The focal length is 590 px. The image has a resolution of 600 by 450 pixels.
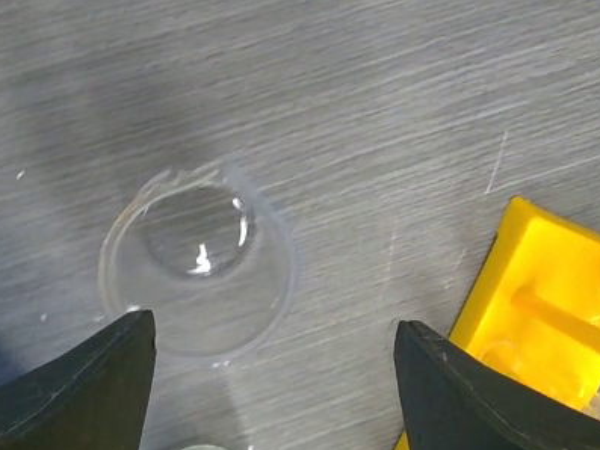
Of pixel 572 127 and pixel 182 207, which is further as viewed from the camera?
pixel 572 127

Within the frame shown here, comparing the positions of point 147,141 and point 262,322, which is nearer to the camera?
point 147,141

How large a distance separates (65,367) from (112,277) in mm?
138

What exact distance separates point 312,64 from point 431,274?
0.103 metres

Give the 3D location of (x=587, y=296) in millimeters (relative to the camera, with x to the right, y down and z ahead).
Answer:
(126, 32, 261)

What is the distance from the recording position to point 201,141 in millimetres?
231

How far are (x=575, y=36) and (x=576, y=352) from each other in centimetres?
13.6

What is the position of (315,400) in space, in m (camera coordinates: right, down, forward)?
(0.007, 0.080, 0.265)

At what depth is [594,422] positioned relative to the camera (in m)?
0.083

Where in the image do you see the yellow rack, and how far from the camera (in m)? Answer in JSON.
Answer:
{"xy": [572, 361], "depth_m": 0.266}

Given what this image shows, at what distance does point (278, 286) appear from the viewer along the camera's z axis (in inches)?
9.83

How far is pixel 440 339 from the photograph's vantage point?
12.5cm

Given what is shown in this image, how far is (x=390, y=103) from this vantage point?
241mm

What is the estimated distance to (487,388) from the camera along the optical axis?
0.096 metres

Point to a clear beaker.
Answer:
[197,257]

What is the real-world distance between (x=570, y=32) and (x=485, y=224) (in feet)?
0.277

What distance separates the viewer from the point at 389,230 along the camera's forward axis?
25.3 cm

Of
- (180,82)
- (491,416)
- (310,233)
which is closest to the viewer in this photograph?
(491,416)

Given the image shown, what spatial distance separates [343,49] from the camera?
0.766ft
